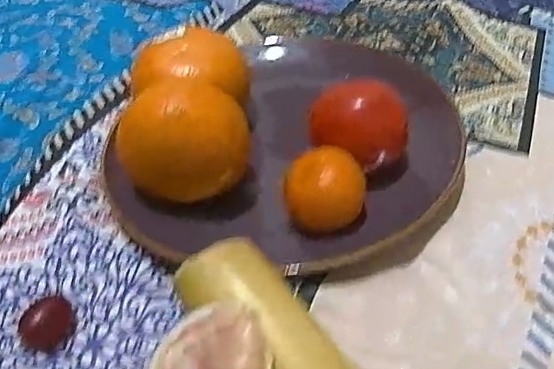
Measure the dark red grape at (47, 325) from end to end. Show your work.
Real span: about 2.3 cm
Endpoints: (37, 299), (56, 349)
Span in the image = sqrt((56 - 37)^2 + (349 - 299)^2) = 53 px
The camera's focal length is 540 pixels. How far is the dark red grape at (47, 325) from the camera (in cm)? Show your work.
Distance from the camera = focal length * real span / span in the image = 540 * 2.3 / 53 = 23.4 cm
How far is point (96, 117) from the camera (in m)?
0.314
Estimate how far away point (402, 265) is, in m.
0.237
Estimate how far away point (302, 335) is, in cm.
18.0
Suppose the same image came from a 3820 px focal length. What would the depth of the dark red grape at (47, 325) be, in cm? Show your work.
Distance from the camera = focal length * real span / span in the image = 3820 * 2.3 / 53 = 165.8 cm
